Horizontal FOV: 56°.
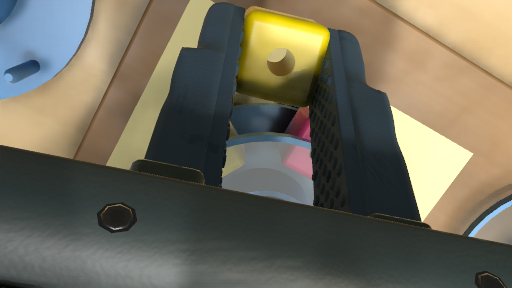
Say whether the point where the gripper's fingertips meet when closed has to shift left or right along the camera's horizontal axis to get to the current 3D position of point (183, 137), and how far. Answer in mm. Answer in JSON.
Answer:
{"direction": "left", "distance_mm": 21}

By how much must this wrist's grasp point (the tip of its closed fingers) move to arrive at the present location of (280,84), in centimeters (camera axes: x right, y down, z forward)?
(0.0, 1.4, -1.3)

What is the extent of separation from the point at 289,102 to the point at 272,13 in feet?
0.082

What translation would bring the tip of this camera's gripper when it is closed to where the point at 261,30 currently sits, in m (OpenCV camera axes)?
(-0.005, 0.000, -0.018)

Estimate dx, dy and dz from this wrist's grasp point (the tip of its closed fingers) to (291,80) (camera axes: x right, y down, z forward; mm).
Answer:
(3, 12, -13)

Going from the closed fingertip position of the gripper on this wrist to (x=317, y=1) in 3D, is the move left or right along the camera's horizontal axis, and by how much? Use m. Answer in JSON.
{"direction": "right", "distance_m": 0.019}

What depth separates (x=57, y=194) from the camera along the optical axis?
2.39 inches

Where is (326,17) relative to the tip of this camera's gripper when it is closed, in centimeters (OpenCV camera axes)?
(2.4, -2.4, 6.0)

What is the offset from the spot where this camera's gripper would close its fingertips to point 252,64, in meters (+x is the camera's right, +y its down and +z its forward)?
(-0.008, 0.008, -0.015)

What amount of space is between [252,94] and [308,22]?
25 millimetres

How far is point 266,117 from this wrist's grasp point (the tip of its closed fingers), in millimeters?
71

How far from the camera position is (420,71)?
219 mm

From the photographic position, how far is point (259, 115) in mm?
218

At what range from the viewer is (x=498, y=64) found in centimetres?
22.8

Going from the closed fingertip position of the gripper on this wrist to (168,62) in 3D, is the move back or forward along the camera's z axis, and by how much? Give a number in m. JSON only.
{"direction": "forward", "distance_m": 0.064}

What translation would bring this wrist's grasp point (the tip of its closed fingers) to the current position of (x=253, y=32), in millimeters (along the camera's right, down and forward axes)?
(-7, 0, -18)

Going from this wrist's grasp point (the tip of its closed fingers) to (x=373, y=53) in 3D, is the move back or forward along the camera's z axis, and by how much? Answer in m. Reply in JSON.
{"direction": "forward", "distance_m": 0.066}

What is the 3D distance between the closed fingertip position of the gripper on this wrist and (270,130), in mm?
75

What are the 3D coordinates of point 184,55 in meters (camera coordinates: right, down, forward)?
(-0.017, -0.021, 0.114)

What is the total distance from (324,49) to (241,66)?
2.3 cm
